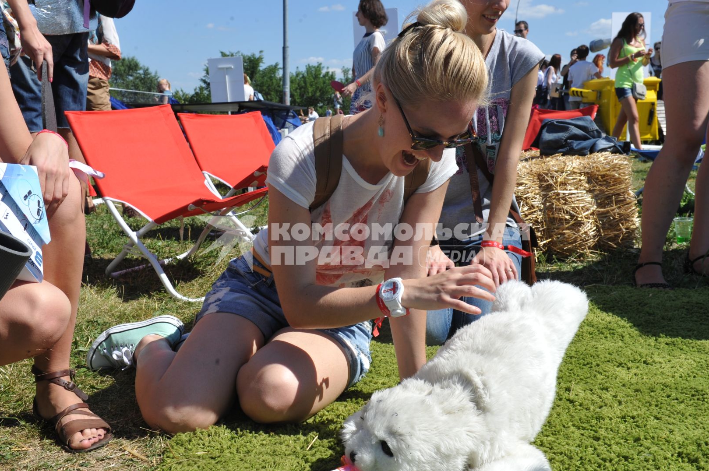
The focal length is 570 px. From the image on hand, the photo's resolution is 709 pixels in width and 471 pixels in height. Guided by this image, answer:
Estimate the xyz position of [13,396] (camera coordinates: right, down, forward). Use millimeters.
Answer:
(-1262, 596, 2132)

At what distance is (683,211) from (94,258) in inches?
195

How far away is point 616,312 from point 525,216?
1.39 meters

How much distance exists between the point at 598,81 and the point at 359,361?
10.7m

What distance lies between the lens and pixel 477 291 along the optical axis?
1.54 m

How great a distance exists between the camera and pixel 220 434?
6.17 feet

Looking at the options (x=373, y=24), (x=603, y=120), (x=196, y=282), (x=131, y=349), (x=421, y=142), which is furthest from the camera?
(x=603, y=120)

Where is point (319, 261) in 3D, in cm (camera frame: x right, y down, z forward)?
(-13, 10, 213)

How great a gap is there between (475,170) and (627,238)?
7.72ft

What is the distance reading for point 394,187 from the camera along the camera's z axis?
6.71ft

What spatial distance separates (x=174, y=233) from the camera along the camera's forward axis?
509cm

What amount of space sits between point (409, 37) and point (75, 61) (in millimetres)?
3175

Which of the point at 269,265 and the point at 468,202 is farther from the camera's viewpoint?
the point at 468,202

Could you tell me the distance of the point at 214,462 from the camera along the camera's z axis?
173 cm

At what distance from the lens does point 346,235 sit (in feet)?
6.89

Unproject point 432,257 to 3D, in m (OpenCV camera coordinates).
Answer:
(0.30, 0.09, 2.21)

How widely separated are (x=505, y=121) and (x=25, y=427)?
2.25 m

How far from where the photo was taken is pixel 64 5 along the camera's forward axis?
151 inches

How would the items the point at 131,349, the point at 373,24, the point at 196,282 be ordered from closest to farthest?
the point at 131,349
the point at 196,282
the point at 373,24

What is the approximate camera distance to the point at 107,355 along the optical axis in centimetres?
245

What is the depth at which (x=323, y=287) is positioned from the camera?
1.83 meters

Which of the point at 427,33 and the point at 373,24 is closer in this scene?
the point at 427,33
